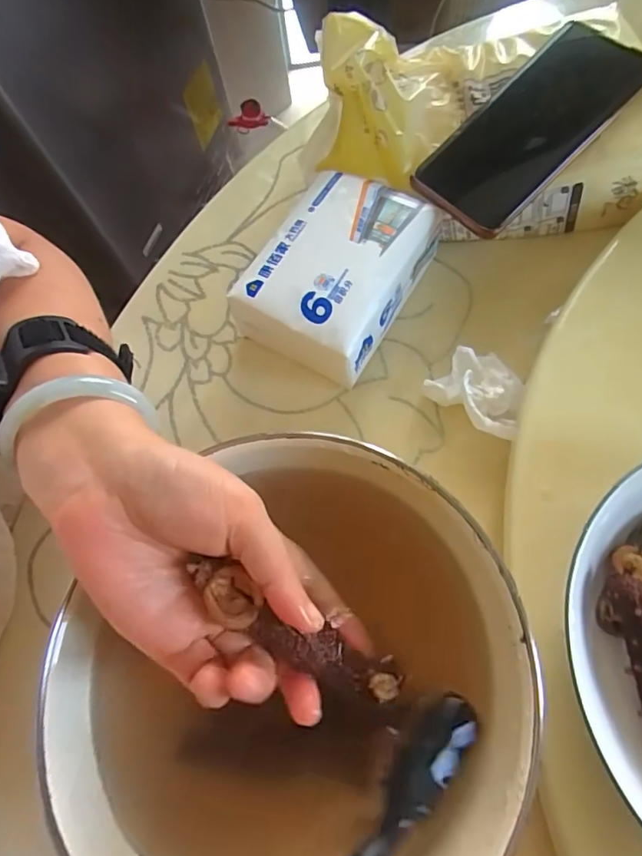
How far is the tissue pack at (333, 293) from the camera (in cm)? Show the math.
Opposite edges: (385, 185), (281, 354)
Physical size ≈ 13.8 cm
Apparent size = √((385 - 281)² + (354 - 185)²) = 198 px
Focal length ≈ 510 px
Distance from the camera = focal length × physical size / apparent size = 510 × 13.8 / 198 = 35.5 cm
